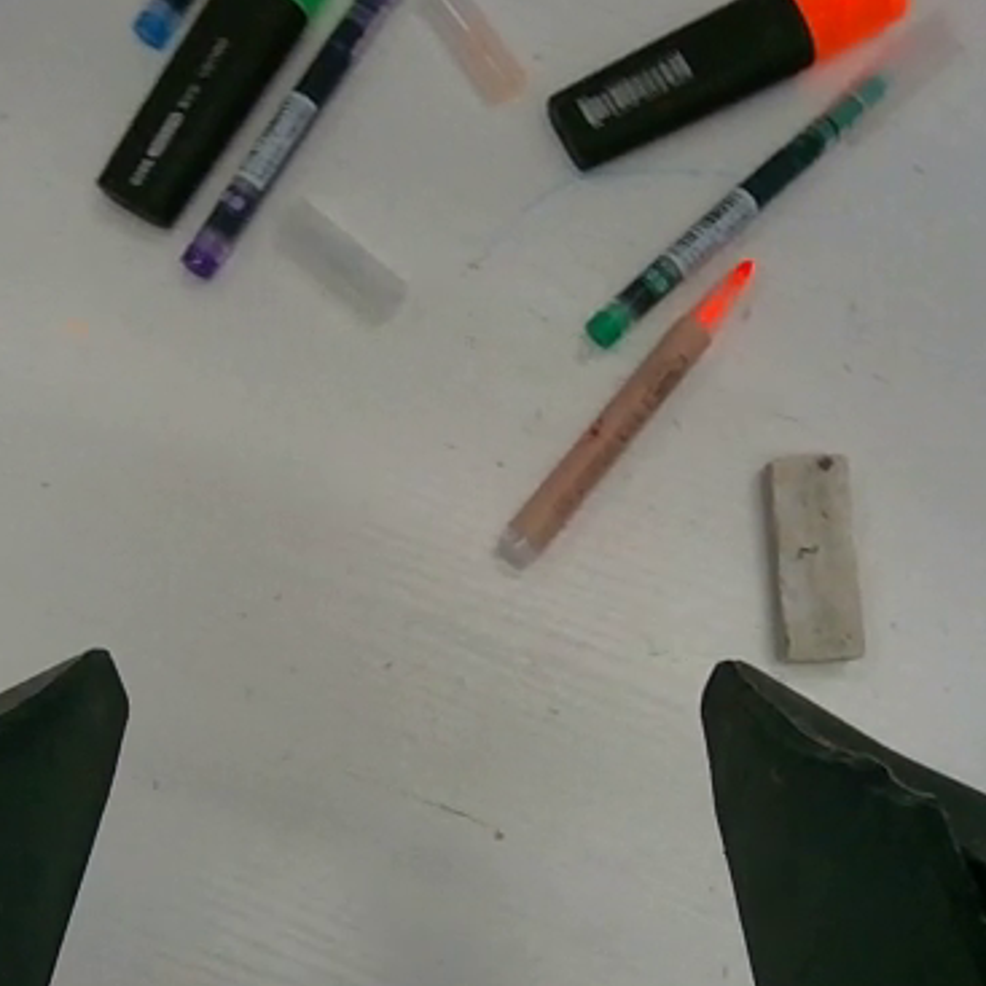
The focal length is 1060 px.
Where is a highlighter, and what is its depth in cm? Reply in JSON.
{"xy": [796, 22], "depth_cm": 29.1}
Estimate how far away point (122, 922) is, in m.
0.268
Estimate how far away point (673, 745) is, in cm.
27.6
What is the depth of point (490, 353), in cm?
29.2
